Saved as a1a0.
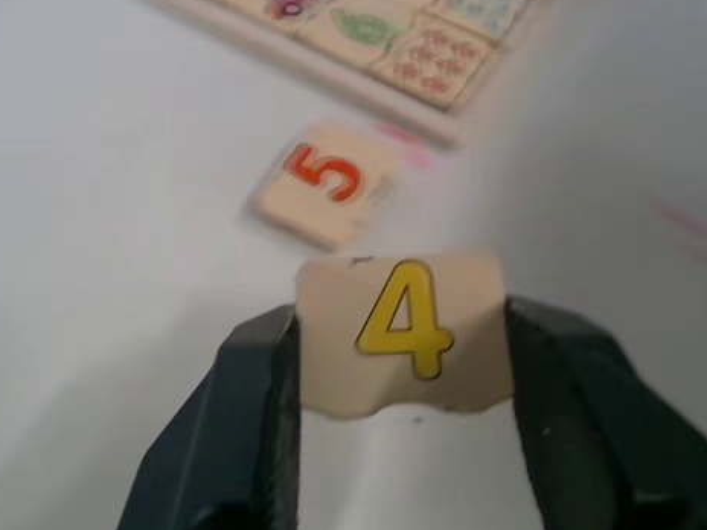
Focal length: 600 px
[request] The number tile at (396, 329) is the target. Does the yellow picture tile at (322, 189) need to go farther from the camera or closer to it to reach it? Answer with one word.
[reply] Closer.
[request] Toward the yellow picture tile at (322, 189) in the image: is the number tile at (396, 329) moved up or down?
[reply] Up.
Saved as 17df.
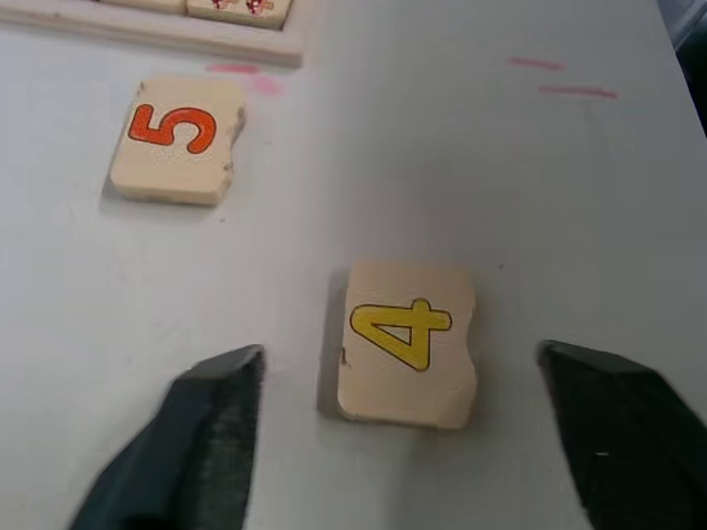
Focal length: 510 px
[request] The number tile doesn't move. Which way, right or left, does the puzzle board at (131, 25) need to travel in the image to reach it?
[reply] Right.
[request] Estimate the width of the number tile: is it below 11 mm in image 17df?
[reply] Nope.
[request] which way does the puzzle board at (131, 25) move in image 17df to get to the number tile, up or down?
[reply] Down.
